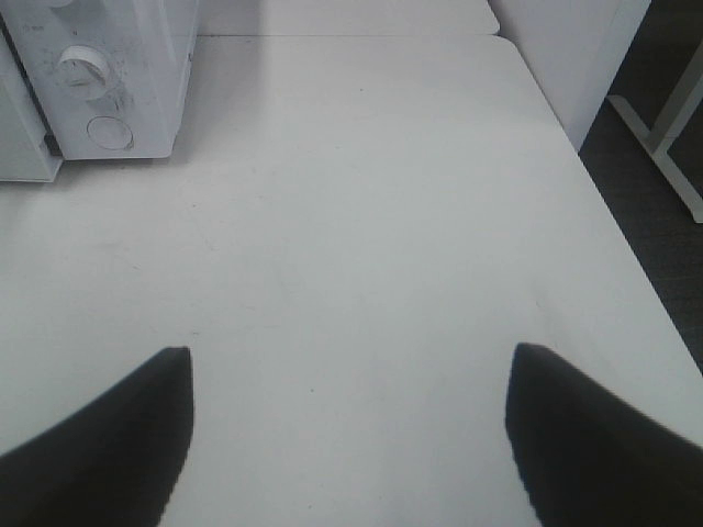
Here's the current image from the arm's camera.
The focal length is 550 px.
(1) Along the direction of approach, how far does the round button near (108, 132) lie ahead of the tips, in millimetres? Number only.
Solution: 378
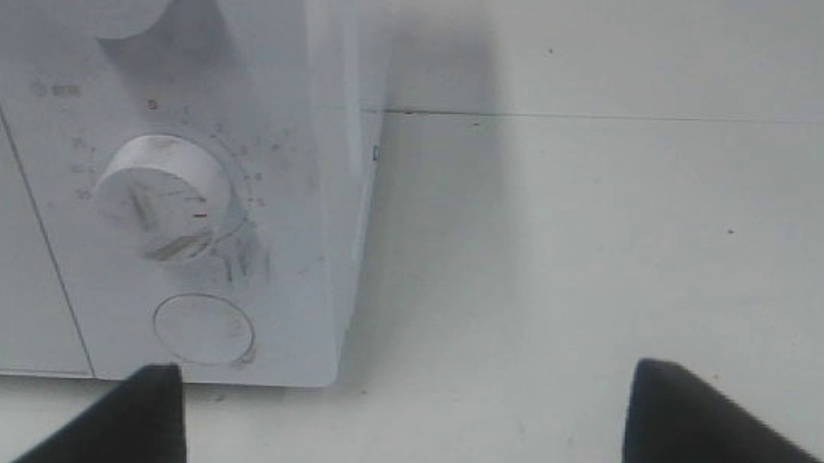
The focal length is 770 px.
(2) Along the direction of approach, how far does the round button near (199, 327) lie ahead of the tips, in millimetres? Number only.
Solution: 144
